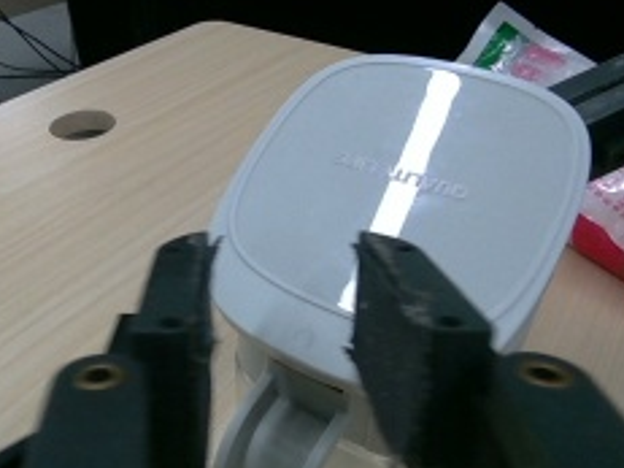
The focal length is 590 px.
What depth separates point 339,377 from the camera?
0.108 meters

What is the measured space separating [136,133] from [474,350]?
0.382 m

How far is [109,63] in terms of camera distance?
525 millimetres

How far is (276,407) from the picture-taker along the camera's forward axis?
0.435 feet

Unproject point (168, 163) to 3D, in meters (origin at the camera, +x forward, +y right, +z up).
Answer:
(0.386, -0.097, 0.047)

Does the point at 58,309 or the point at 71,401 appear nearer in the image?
the point at 71,401

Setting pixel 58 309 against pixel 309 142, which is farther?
pixel 58 309

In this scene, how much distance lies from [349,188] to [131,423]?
3.92 inches

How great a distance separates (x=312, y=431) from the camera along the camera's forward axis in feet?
0.420

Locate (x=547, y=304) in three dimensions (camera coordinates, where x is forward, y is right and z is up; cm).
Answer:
(30.1, 11.3, -3.4)

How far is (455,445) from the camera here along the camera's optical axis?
0.078 m

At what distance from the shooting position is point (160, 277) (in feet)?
0.292

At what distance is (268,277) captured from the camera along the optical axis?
0.430ft

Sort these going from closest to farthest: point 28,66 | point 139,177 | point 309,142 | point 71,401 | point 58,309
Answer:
point 71,401 < point 309,142 < point 58,309 < point 139,177 < point 28,66

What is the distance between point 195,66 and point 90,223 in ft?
0.804

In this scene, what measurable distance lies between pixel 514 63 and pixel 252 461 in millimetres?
326

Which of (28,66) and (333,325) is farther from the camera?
(28,66)

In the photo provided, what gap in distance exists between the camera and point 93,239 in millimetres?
316

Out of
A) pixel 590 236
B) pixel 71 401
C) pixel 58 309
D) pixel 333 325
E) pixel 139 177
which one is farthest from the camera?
pixel 139 177

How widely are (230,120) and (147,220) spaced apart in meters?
0.138

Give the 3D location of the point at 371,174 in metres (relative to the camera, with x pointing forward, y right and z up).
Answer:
(0.152, 0.014, 0.015)

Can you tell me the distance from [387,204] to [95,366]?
9.2cm

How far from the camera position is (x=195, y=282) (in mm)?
88
